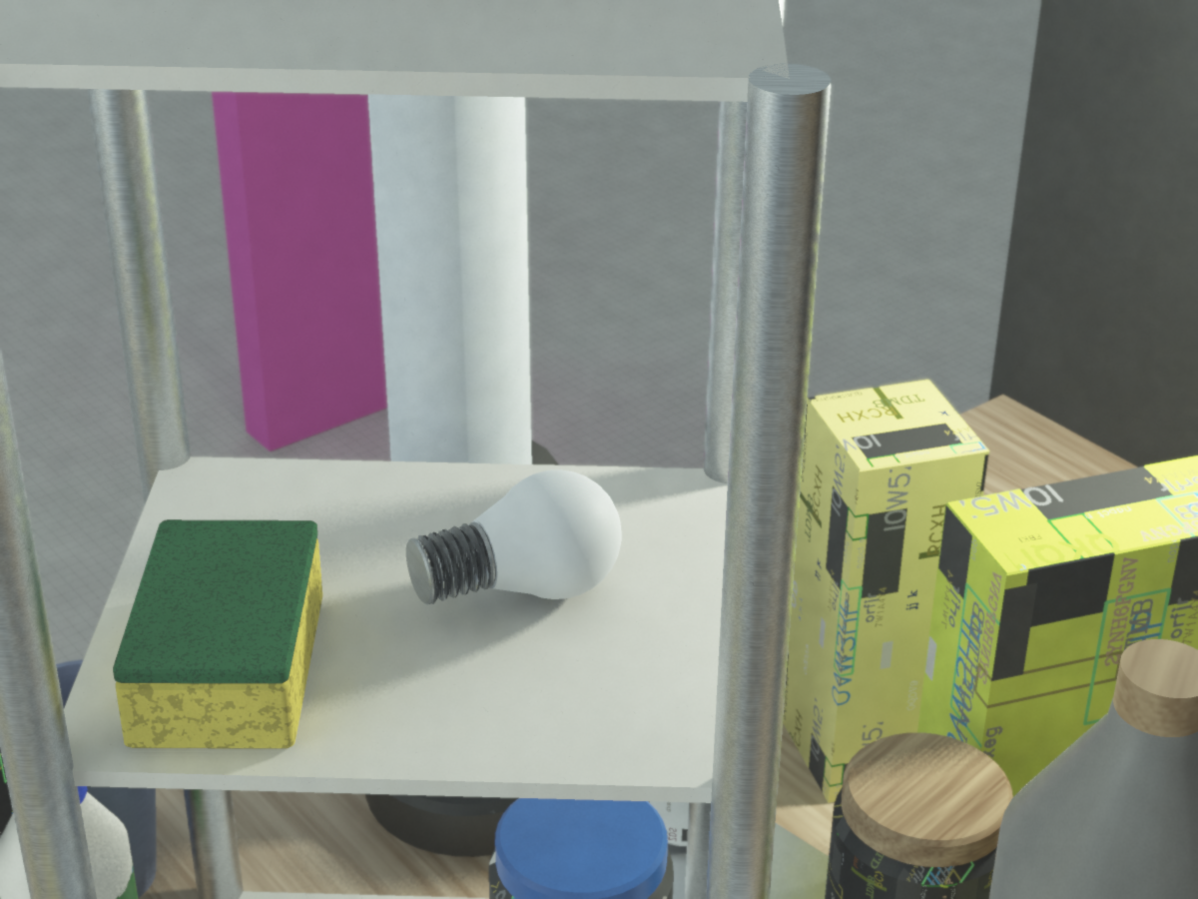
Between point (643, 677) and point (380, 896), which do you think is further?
point (380, 896)

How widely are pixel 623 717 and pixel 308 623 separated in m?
0.118

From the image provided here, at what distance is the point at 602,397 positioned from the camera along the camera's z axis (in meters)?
2.897

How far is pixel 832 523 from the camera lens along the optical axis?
0.970 meters

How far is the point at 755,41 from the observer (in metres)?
0.554

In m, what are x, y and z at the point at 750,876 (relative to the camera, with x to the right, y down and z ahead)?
(0.051, 0.144, 0.672)

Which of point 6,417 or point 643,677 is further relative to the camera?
point 643,677

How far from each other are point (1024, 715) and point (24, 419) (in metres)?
2.194

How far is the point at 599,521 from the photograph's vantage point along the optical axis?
0.730 metres

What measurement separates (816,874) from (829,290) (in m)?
2.256

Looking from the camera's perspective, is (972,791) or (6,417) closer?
(6,417)

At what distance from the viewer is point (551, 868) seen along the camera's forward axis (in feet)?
2.593

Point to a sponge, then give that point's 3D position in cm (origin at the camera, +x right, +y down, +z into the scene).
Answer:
(221, 635), at (-12.8, 6.3, 67.5)

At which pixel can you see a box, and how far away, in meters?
(870, 564), 0.957 meters

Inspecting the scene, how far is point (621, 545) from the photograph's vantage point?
2.569ft

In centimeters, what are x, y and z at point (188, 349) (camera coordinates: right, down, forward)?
(-61.9, -15.1, 300.5)

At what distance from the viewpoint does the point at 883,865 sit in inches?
32.51

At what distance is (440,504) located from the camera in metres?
0.806

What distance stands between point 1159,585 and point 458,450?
0.314 meters
